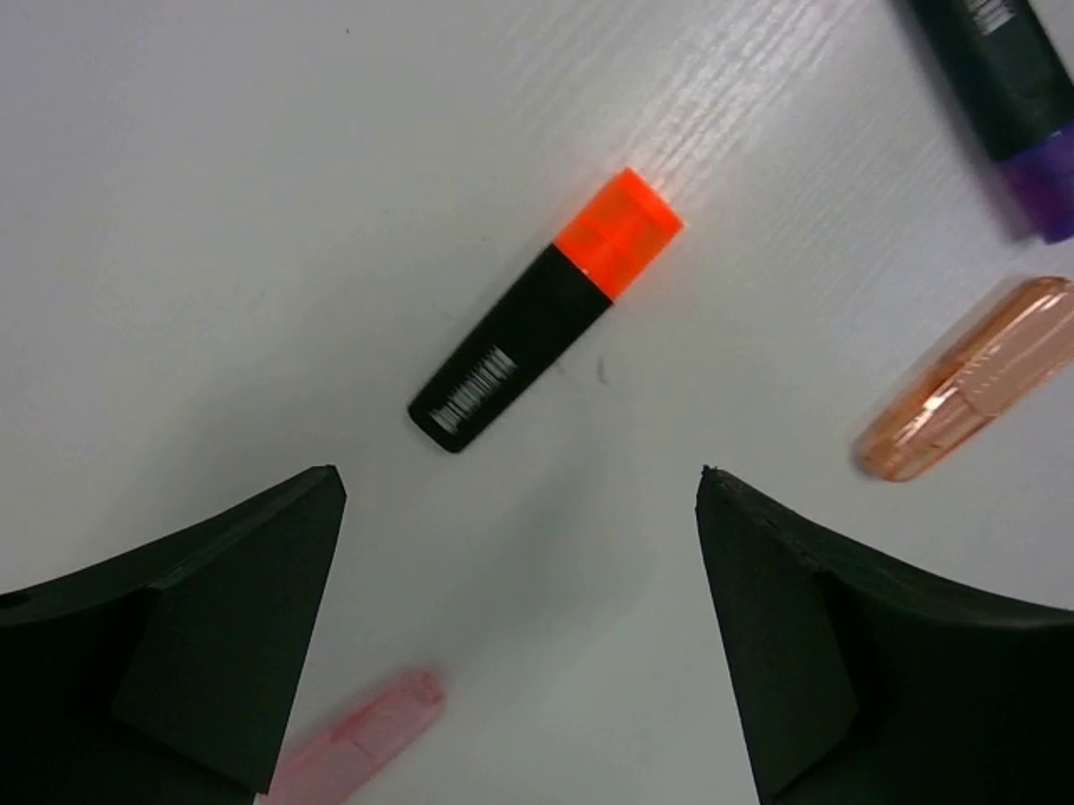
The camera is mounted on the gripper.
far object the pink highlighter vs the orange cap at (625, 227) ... pink highlighter
